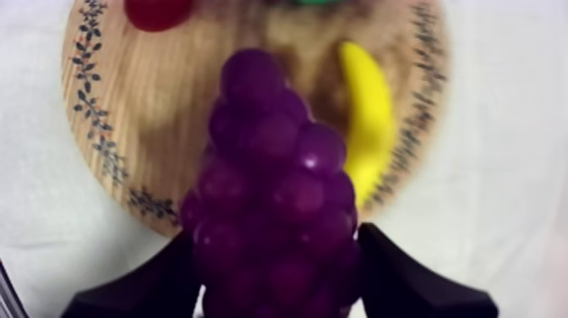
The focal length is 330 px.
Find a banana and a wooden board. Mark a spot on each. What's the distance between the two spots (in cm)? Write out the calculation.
Banana: at (371, 137), depth ≈ 22.1 cm
Wooden board: at (140, 76), depth ≈ 21.1 cm
Difference across the image ≈ 16.8 cm
Depth difference = 22.1 - 21.1 = 1.0 cm
Straight-line distance = √(difference across the image² + depth difference²) = √(16.8² + 1.0²) = 16.8 cm
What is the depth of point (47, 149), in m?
0.21
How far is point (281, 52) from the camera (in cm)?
22.8
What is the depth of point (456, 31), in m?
0.25
